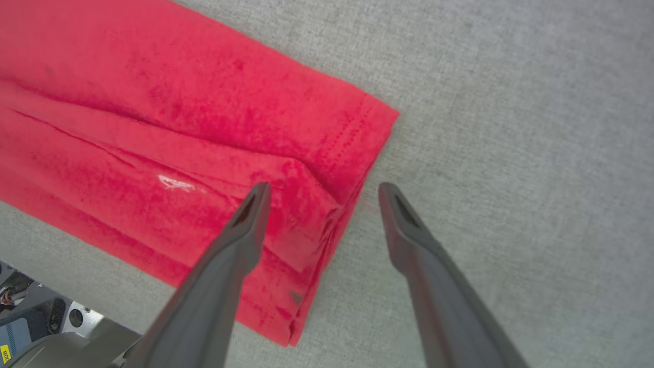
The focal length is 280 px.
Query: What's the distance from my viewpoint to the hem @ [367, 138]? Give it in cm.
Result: 12.8 centimeters
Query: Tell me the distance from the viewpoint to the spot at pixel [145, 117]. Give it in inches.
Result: 5.3 inches
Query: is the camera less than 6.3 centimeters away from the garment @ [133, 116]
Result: No
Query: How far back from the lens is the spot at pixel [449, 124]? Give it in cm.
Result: 12.9 centimeters
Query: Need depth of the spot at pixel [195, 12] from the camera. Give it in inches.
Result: 5.0 inches
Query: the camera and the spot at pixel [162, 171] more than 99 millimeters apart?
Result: Yes
